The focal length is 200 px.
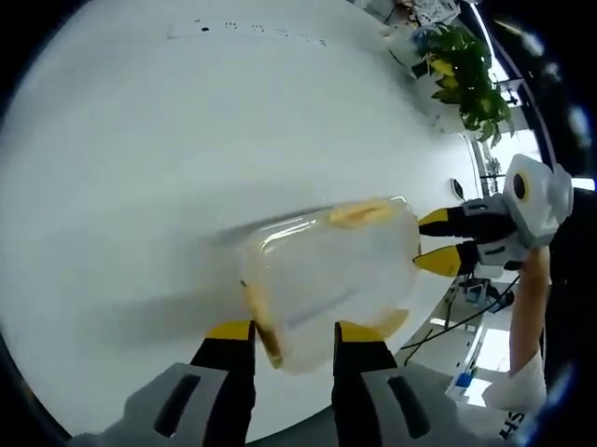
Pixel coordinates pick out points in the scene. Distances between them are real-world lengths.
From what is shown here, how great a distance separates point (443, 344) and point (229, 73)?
113.84 inches

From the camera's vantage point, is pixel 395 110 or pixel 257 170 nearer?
pixel 257 170

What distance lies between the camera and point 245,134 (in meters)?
0.17

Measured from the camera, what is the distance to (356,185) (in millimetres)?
235

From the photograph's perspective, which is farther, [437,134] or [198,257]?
[437,134]

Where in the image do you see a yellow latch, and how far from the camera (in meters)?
(263, 326), 0.105 meters

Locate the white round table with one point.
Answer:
[140,140]

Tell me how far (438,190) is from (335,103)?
1.103ft

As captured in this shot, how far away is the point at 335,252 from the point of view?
18.0 cm

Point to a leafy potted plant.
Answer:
(466, 74)

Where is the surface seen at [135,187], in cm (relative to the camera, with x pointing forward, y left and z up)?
(12.4, 13.5, 3.6)

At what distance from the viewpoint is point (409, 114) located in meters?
0.34

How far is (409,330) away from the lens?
0.30m

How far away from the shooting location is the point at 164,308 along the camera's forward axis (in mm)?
132

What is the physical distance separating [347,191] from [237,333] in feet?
0.64

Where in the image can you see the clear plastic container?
[326,275]

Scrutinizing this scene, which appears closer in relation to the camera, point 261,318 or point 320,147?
point 261,318

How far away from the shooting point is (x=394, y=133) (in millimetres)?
291

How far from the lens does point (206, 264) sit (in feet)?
0.50

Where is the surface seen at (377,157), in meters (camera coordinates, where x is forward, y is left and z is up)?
(0.259, -0.121, 0.107)

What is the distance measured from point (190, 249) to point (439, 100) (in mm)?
628
